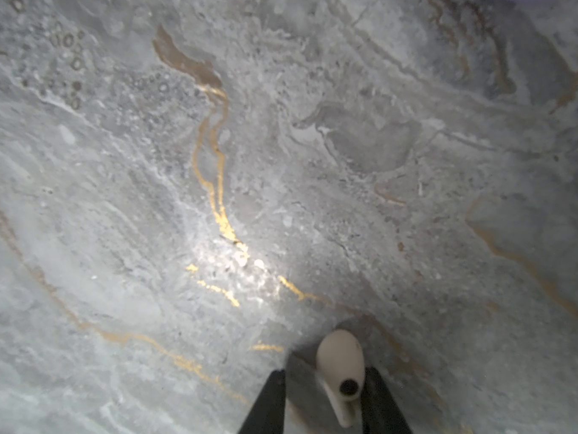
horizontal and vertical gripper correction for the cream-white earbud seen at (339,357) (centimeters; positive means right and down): 0.6, -1.1
